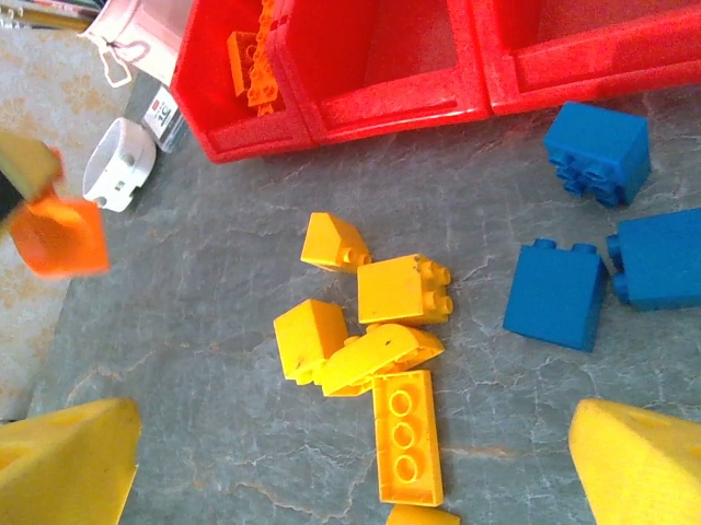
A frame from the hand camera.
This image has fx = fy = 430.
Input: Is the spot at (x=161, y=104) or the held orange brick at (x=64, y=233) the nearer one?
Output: held orange brick at (x=64, y=233)
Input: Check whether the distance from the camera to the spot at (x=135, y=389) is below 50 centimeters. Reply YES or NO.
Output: YES
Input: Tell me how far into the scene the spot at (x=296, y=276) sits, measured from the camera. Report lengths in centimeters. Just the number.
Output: 31.1
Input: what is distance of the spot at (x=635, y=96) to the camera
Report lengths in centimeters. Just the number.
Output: 20.6
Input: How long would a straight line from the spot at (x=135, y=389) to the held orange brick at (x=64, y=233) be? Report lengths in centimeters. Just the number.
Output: 26.8
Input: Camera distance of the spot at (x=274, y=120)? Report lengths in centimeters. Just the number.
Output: 29.7
